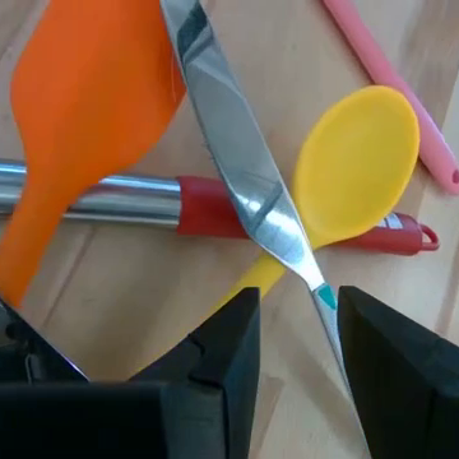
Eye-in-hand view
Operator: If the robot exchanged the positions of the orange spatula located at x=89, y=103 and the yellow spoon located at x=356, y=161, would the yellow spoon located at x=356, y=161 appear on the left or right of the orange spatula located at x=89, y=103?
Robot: left
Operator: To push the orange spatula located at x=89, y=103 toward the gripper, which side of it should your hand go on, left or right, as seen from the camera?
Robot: left
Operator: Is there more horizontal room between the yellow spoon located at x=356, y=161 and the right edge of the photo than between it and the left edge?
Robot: no
